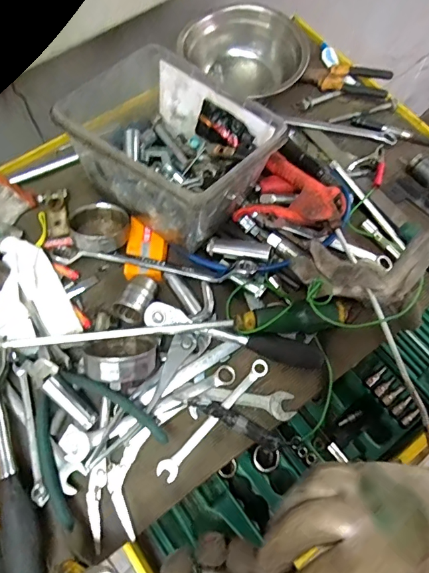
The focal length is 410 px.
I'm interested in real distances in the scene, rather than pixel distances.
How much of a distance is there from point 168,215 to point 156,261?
0.06 m

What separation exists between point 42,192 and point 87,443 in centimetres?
33.0

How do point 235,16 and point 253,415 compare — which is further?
point 235,16

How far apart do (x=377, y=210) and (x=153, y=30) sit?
51.6 centimetres

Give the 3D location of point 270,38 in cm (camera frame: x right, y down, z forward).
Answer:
(8.1, -35.9, 60.0)

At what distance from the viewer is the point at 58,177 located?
1.839 ft

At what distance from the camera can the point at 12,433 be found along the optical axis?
1.390 ft

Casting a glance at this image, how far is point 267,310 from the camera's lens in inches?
17.64

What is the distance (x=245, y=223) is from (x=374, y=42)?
1342 mm

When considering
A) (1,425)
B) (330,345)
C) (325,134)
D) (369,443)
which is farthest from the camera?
(325,134)

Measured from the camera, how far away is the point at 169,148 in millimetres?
516

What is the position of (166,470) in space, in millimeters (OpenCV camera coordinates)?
(-49, 185, 419)

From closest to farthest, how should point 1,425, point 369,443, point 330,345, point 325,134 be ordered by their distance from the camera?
point 1,425 → point 330,345 → point 369,443 → point 325,134

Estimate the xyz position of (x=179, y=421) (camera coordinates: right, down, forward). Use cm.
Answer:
(-3.7, 14.5, 44.4)

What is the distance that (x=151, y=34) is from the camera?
732 mm

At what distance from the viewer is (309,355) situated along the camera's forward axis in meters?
0.45

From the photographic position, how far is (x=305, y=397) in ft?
1.47

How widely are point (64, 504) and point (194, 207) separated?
30.7 cm

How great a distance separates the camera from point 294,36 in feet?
1.93

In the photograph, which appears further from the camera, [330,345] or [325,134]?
[325,134]

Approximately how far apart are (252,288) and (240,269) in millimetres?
37

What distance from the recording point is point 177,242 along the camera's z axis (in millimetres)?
476
